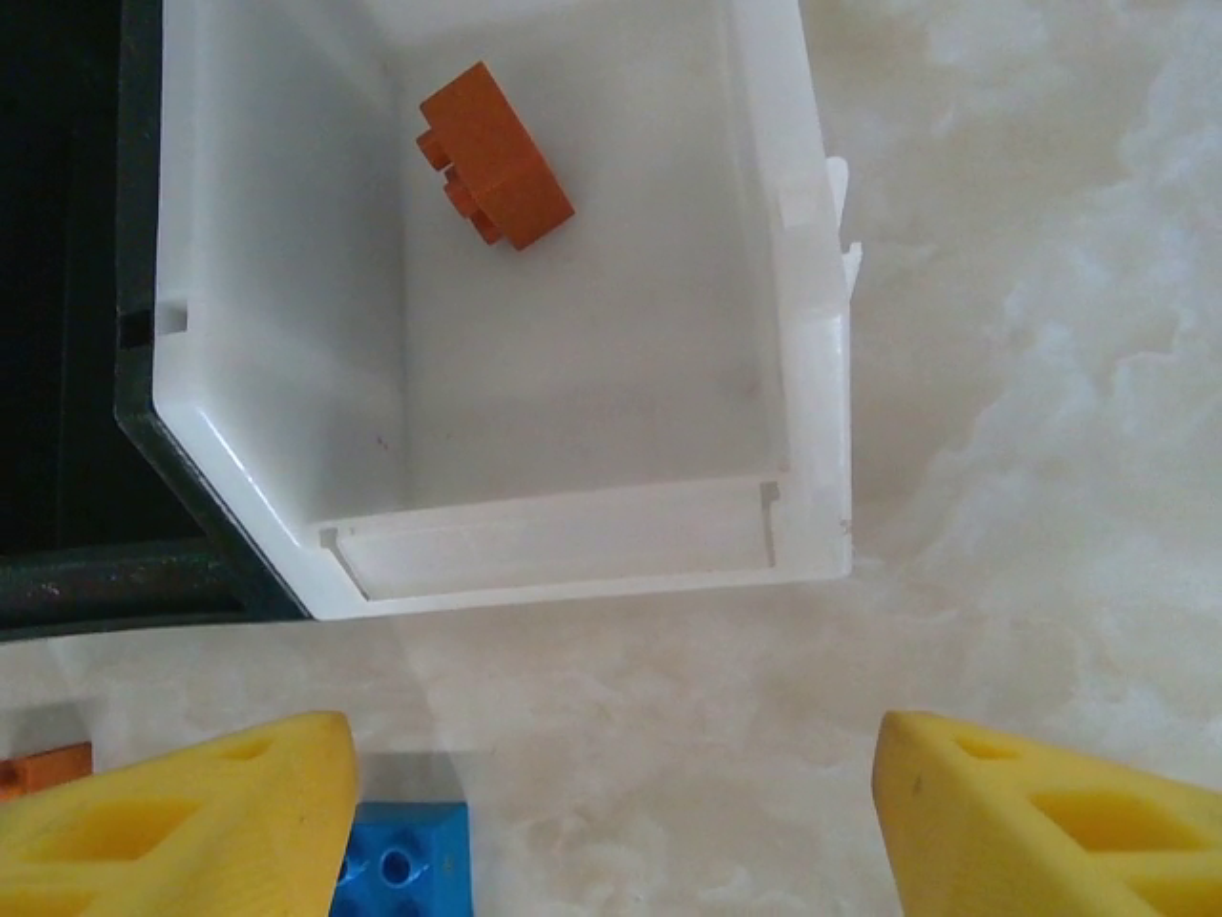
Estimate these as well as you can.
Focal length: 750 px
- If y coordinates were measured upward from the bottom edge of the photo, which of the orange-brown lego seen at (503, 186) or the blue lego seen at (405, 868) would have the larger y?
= the orange-brown lego
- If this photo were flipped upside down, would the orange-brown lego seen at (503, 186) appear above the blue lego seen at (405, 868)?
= no
